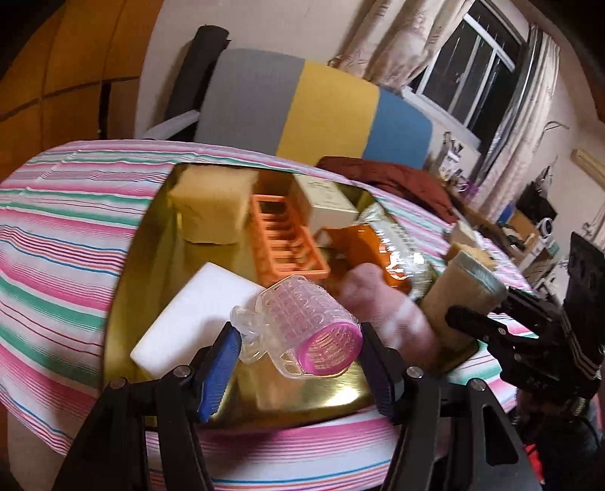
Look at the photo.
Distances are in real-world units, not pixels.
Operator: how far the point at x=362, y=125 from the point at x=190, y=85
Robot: About 818 mm
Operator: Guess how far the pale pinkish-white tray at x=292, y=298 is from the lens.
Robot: Not in view
